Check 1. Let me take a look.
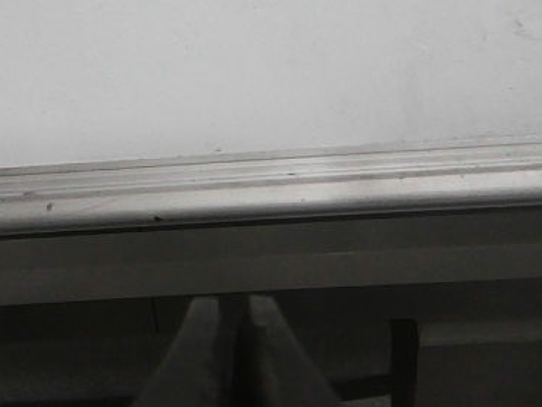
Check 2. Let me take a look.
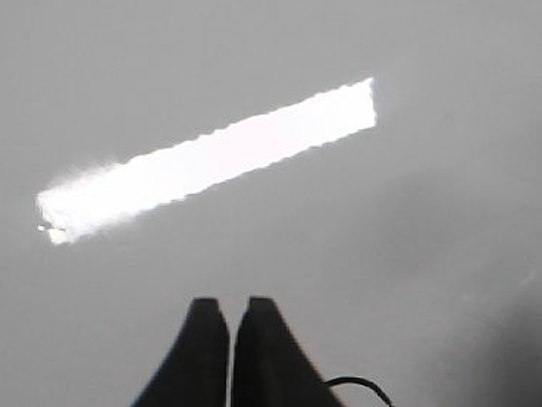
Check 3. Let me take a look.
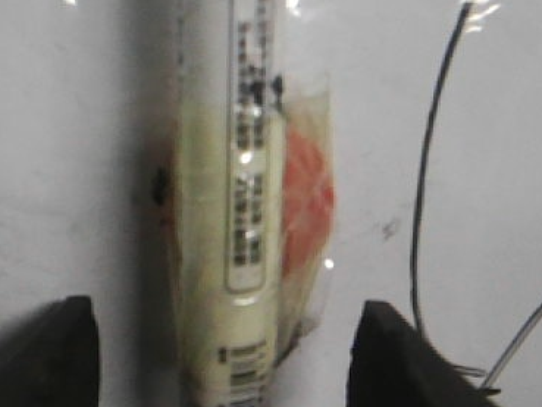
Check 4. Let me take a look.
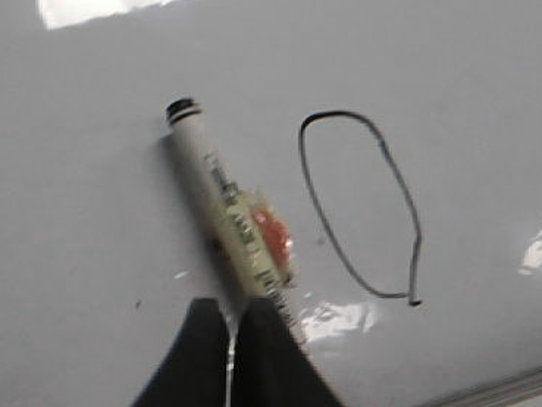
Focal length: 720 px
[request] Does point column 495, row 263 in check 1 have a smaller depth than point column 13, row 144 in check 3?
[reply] No
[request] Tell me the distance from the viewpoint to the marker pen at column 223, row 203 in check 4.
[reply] About 29.6 cm
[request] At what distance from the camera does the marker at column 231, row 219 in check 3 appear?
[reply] About 9.8 cm
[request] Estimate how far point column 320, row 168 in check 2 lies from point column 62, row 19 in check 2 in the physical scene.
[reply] About 17.0 cm
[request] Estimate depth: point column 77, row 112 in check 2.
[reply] About 37.4 cm
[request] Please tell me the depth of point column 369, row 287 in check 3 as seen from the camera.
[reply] About 13.6 cm
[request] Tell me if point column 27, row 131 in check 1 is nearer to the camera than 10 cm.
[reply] No
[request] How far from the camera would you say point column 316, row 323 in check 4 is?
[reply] About 31.0 cm
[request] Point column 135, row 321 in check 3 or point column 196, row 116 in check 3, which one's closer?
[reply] Point column 196, row 116 in check 3
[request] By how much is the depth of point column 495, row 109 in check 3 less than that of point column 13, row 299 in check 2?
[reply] 19.1 cm
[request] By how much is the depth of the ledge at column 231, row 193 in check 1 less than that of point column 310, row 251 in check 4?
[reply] 9.2 cm
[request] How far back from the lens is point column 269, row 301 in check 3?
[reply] About 10.6 cm
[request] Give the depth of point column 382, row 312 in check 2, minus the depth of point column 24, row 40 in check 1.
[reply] 12.6 cm
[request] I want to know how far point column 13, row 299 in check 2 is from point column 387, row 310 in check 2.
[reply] About 17.1 cm
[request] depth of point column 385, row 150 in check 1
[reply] About 22.4 cm
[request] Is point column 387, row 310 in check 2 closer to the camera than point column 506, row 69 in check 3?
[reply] No
